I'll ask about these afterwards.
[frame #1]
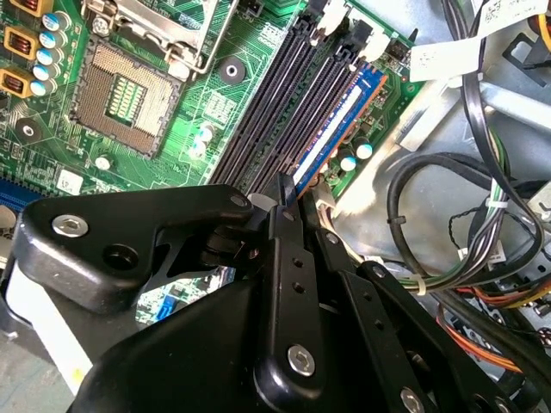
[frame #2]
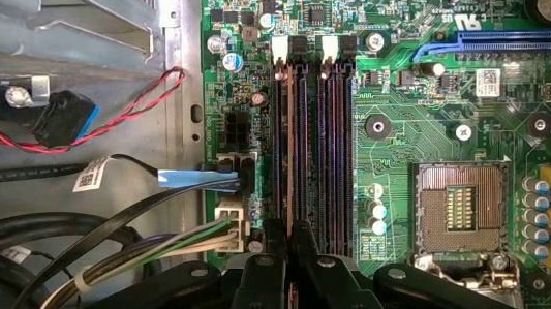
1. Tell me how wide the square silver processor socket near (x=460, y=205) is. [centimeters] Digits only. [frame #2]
4.1
